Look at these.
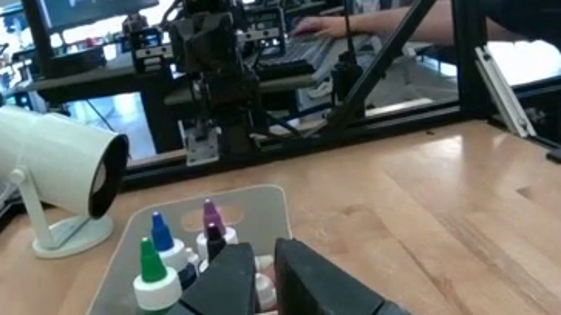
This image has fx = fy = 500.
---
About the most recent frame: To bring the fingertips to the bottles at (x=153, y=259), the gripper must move 4.8 cm to the left, 10.7 cm down and 17.8 cm forward.
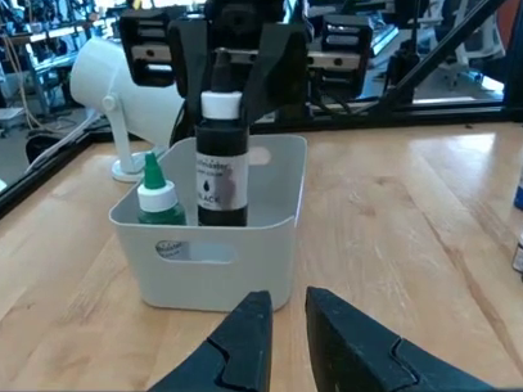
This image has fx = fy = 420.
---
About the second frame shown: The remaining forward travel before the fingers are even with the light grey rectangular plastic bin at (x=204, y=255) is 19.1 cm.
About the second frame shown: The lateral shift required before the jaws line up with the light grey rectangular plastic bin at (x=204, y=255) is 4.2 cm to the left.
